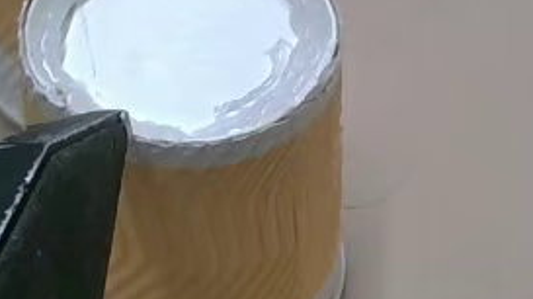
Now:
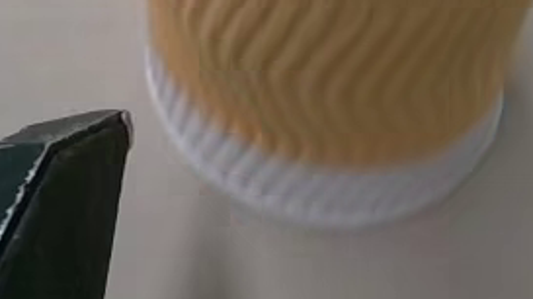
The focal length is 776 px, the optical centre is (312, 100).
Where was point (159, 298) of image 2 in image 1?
out of view
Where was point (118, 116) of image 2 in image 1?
on the gripper
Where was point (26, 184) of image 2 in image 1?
on the gripper
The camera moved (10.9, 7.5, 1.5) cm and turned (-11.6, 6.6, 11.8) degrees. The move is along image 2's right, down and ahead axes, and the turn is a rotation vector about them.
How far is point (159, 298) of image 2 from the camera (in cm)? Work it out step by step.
Match in image 1: out of view, so can't triangulate
Depth by eye ≈ 13.2 cm
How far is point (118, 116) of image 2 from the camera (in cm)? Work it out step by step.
Match in image 1: it moves with the camera, so can't triangulate
Depth by eye ≈ 10.1 cm
